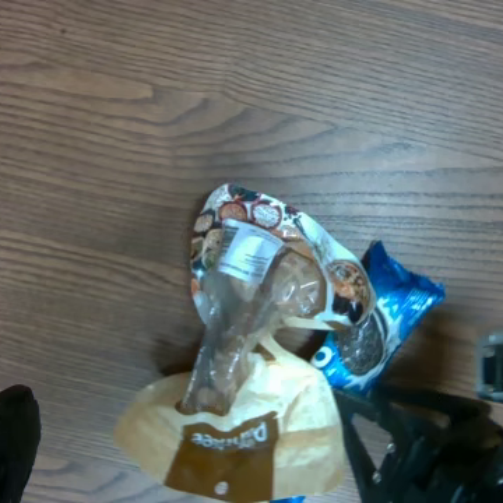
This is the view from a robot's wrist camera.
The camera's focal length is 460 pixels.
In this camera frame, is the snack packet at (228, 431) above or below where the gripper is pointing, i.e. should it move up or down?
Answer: down
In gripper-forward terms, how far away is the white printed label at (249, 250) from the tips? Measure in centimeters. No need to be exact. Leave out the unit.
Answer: 19
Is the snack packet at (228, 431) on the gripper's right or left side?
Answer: left
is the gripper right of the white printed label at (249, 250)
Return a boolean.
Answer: true
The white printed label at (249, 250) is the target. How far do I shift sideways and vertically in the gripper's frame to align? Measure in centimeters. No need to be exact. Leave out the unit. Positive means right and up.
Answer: -1, -5
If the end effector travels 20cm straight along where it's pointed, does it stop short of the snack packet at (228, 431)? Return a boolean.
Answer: false
